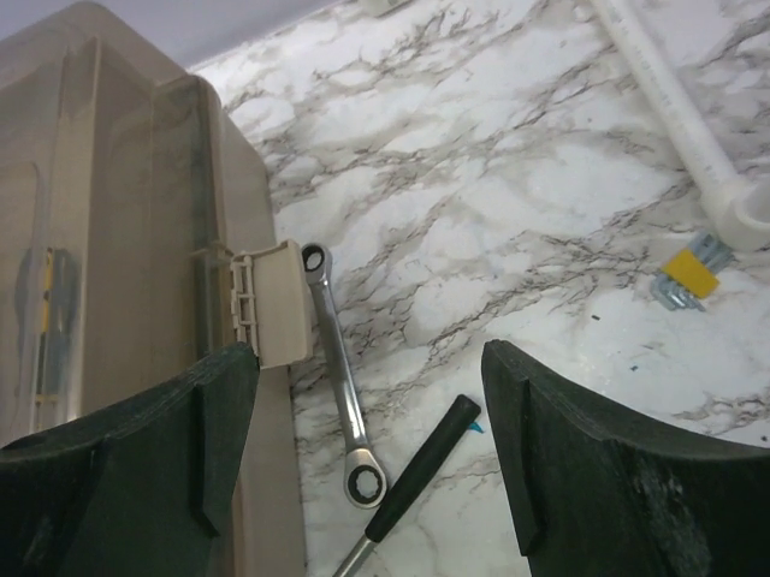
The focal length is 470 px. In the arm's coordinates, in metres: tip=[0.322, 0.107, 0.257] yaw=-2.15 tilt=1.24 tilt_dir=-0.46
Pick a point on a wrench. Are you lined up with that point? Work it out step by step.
Wrench: at (317, 257)
Going straight down, the gripper lands at: (480, 415)
Error right in the image ≈ -0.140 m
Error up in the image ≈ 0.146 m
Image right, in the arm's axes = (cos(yaw), sin(yaw)) = (cos(-2.15), sin(-2.15)) = (-0.547, -0.837)
Image up, in the arm's axes = (-sin(yaw), cos(yaw)) = (0.837, -0.547)
Move = error right * image right + error up * image up = -0.140 * (-0.547, -0.837) + 0.146 * (0.837, -0.547) = (0.199, 0.037) m
Target = tip + move = (0.322, 0.107) + (0.199, 0.037) = (0.521, 0.144) m
Length of the move = sqrt(0.199^2 + 0.037^2) = 0.202 m
Lined up (within 0.02 m)? 0.202 >= 0.02, so no
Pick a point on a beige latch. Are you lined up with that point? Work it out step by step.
Beige latch: at (268, 297)
Going straight down, the gripper lands at: (480, 415)
Error right in the image ≈ -0.133 m
Error up in the image ≈ 0.079 m
Image right, in the arm's axes = (cos(yaw), sin(yaw)) = (cos(-2.15), sin(-2.15)) = (-0.547, -0.837)
Image up, in the arm's axes = (-sin(yaw), cos(yaw)) = (0.837, -0.547)
Move = error right * image right + error up * image up = -0.133 * (-0.547, -0.837) + 0.079 * (0.837, -0.547) = (0.139, 0.068) m
Target = tip + move = (0.322, 0.107) + (0.139, 0.068) = (0.461, 0.175) m
Length of the move = sqrt(0.139^2 + 0.068^2) = 0.155 m
Lined up (within 0.02 m)? 0.155 >= 0.02, so no
